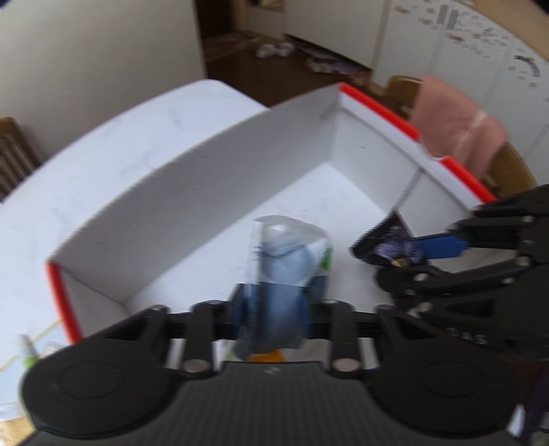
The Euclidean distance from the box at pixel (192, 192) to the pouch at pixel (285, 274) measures 9.8 cm.
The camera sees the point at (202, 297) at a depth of 21.9 cm.
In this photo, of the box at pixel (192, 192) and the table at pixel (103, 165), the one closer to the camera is the box.
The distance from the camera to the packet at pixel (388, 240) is 16.7 cm.
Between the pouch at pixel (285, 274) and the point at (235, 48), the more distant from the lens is the point at (235, 48).
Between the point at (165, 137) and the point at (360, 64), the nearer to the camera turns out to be the point at (165, 137).
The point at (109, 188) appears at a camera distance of 28.4 cm.
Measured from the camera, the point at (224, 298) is 21.9 cm away.
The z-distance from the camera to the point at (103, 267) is 16.4 cm.
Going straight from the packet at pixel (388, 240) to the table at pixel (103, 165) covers 36.5 cm.
